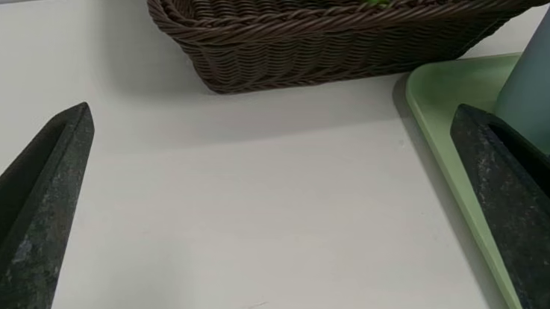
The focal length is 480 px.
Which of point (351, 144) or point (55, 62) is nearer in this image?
point (351, 144)

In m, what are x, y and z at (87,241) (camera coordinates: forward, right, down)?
(0.316, -0.126, 0.059)

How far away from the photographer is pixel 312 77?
399 millimetres

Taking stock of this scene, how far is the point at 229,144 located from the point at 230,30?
98 millimetres

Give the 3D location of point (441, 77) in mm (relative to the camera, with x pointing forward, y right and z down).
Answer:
(412, 138, -65)

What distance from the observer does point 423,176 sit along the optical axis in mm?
362

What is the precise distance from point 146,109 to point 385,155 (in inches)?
7.53

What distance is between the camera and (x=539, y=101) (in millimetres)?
338

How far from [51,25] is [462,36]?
0.36 m

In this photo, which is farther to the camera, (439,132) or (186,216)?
(439,132)

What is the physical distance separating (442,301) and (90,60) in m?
0.34

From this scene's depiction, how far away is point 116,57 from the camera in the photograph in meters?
0.42

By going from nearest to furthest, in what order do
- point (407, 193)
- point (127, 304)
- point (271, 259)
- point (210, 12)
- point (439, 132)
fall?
1. point (127, 304)
2. point (271, 259)
3. point (407, 193)
4. point (439, 132)
5. point (210, 12)

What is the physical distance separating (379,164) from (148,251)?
178mm

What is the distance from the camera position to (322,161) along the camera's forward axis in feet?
1.20

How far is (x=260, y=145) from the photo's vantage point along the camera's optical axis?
370 mm

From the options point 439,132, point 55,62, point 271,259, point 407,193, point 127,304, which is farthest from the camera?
point 55,62

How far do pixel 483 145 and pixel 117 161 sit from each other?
29.4 centimetres

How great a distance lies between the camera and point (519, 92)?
0.35 m

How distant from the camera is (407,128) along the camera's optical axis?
1.271 ft

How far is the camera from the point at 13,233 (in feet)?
0.25

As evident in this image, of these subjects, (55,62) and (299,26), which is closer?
(299,26)

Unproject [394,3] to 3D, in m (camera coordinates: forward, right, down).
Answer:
(0.321, 0.078, -0.100)
